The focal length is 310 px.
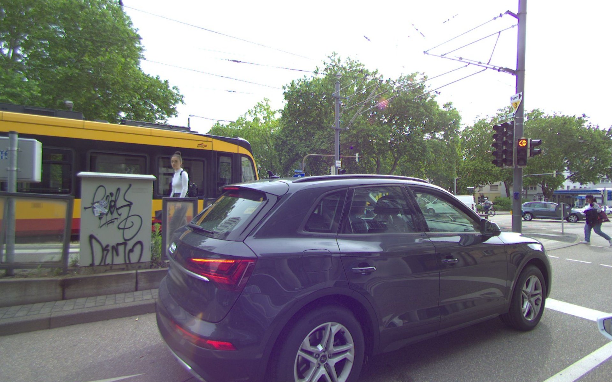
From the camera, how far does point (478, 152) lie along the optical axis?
7425 cm

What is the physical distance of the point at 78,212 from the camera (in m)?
3.89

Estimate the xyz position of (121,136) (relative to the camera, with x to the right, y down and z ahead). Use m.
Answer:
(-5.45, -1.59, 9.15)

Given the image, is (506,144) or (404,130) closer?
(506,144)

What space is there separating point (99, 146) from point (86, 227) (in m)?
6.06

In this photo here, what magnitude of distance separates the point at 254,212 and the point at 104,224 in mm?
2970

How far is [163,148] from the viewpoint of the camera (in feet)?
31.9

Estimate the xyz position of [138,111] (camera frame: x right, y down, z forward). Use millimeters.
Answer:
(-16154, -7444, 29872)

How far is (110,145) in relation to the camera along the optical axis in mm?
8996

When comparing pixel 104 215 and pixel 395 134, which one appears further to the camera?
pixel 395 134

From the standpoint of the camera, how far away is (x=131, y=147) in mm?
9285

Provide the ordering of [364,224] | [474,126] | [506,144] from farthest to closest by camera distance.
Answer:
[474,126], [506,144], [364,224]

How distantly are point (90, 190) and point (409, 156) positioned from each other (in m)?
42.7

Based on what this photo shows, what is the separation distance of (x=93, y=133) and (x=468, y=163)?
77440 mm

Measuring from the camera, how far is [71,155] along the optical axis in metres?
8.60

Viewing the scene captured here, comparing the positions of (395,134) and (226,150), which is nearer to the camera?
(226,150)

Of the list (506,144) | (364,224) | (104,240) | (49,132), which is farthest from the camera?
(506,144)

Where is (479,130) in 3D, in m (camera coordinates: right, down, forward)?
(38.28, -13.64, 70.22)

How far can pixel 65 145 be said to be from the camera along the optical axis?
8484mm

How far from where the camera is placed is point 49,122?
27.4ft

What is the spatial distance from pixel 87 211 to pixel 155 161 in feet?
20.5

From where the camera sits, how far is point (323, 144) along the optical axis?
41810 mm

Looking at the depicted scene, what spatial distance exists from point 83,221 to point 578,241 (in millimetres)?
13500
